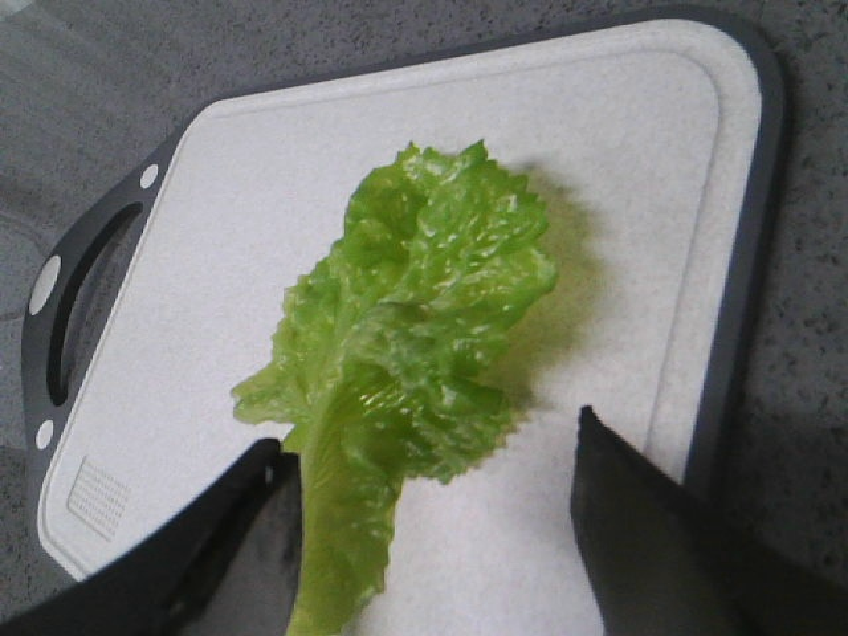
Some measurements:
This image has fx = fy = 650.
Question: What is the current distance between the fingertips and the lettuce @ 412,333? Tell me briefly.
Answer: Straight-line range from the fingertips to the lettuce @ 412,333: 6.6 centimetres.

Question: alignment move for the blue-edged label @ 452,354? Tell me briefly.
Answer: I'd need a view that shows the blue-edged label, and this one doesn't.

